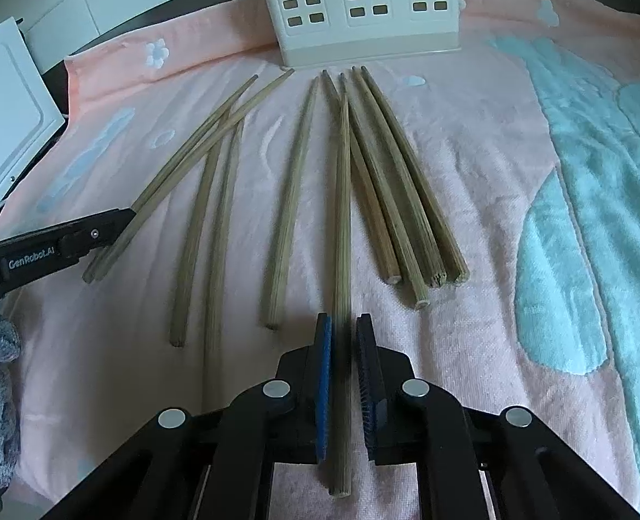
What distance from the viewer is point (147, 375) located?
135mm

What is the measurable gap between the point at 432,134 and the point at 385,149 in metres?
0.034

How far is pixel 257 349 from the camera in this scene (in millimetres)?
133

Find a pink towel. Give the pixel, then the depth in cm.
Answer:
[449, 360], 11.2 cm

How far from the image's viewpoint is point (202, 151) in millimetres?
236

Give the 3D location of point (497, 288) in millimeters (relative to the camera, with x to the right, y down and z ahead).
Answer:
(73, 13, 125)

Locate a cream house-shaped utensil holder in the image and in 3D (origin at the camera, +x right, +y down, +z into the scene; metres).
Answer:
(356, 5), at (0.030, -0.236, 0.247)

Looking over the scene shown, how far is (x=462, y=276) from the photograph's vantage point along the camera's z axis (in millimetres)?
128

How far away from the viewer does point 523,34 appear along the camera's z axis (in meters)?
0.303

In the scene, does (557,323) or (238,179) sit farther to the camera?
(238,179)

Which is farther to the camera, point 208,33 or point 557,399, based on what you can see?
point 208,33

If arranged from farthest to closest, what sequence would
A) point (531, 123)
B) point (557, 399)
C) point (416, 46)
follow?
point (416, 46) > point (531, 123) > point (557, 399)

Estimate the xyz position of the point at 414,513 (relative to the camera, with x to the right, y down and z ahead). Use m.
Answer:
(0.029, 0.083, 0.083)

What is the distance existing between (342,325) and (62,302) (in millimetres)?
187

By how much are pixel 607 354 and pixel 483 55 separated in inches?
12.09

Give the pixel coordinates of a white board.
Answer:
(6, 103)

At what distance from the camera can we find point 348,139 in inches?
7.94

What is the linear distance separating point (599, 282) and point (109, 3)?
66.1cm

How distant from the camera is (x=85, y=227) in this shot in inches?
6.33

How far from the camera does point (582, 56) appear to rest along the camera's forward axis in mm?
252
